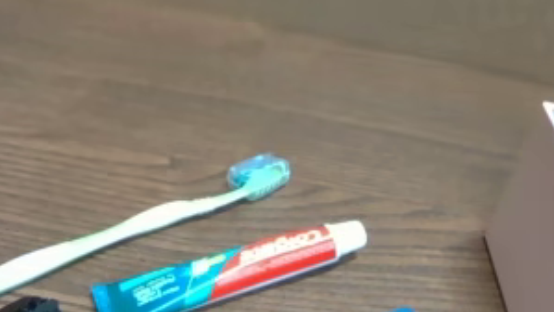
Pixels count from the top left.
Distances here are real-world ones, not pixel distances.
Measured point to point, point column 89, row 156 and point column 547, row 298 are 28.0 centimetres apart.
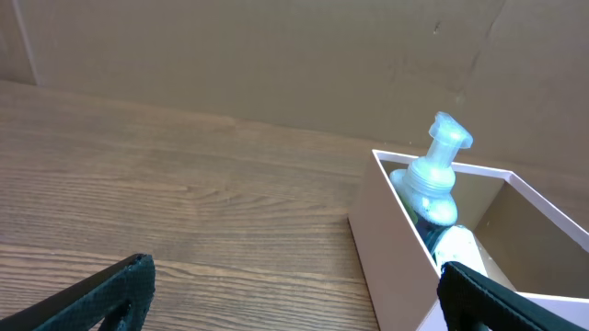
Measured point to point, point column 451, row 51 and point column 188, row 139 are 49.4 centimetres apart.
